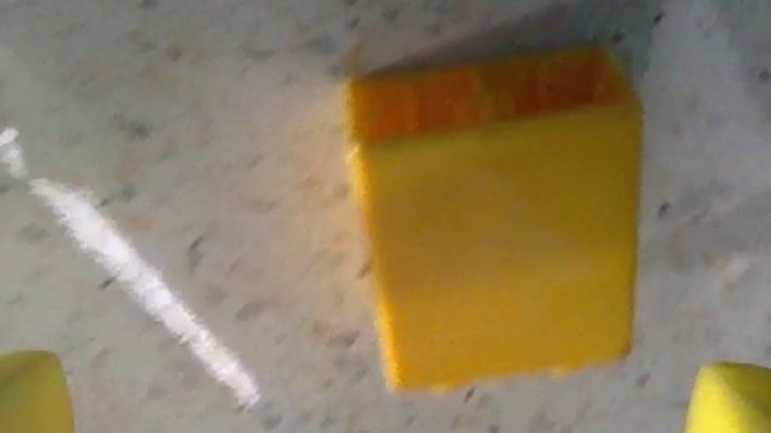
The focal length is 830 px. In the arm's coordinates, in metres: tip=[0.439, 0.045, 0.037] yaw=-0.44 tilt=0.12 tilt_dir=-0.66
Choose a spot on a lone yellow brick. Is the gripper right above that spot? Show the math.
Lone yellow brick: pixel (503, 218)
Spot straight below the gripper: (368, 345)
Gap right in the picture ≈ 0.014 m
Gap up in the picture ≈ 0.019 m
Picture right, in the arm's axes = (cos(yaw), sin(yaw)) = (cos(-0.44), sin(-0.44)) = (0.905, -0.426)
Picture up, in the arm's axes = (-sin(yaw), cos(yaw)) = (0.426, 0.905)
Move = gap right * picture right + gap up * picture up = 0.014 * (0.905, -0.426) + 0.019 * (0.426, 0.905) = (0.021, 0.011) m
Goal = tip + move = (0.439, 0.045) + (0.021, 0.011) = (0.460, 0.056) m
Distance to move = sqrt(0.021^2 + 0.011^2) = 0.024 m
Lined up (within 0.02 m)? 0.024 >= 0.02, so no
